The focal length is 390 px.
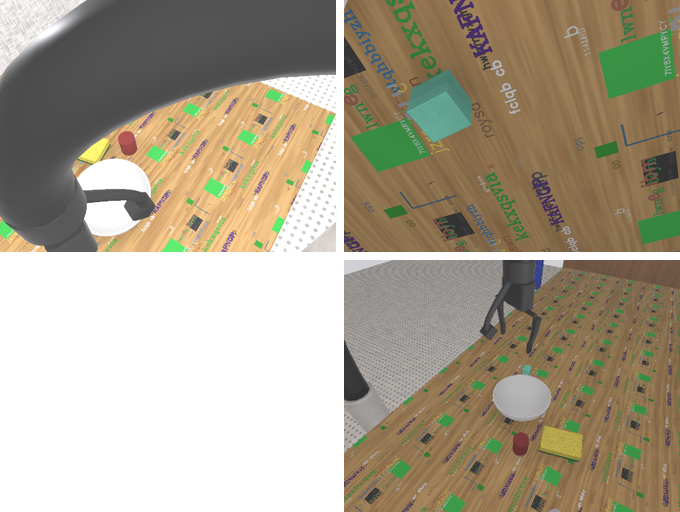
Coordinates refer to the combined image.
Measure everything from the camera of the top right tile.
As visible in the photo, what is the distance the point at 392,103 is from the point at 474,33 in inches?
2.49

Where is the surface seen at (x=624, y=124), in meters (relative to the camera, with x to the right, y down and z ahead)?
(0.069, -0.001, 0.242)

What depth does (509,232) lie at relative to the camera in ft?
0.980

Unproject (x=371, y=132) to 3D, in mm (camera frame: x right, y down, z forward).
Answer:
(-84, 4, 231)

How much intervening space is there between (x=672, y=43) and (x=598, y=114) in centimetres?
5.5

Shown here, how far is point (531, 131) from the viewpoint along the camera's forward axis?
24.0 cm

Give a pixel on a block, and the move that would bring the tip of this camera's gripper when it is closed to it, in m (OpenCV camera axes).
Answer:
(440, 106), offset (-0.031, -0.038, 0.093)

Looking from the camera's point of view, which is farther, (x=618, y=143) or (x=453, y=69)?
(x=618, y=143)

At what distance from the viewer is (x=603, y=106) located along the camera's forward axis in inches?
9.13

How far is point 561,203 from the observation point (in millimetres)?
282

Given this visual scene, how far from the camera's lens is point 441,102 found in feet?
0.632

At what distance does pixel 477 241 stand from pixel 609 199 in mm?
105

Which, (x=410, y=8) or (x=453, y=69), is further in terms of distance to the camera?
(x=453, y=69)

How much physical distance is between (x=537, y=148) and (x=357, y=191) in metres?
0.125

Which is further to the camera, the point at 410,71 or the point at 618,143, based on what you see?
the point at 618,143

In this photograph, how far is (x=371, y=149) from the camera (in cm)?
23.9

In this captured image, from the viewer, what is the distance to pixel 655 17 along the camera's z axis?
0.200 meters

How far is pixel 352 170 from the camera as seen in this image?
0.248 meters
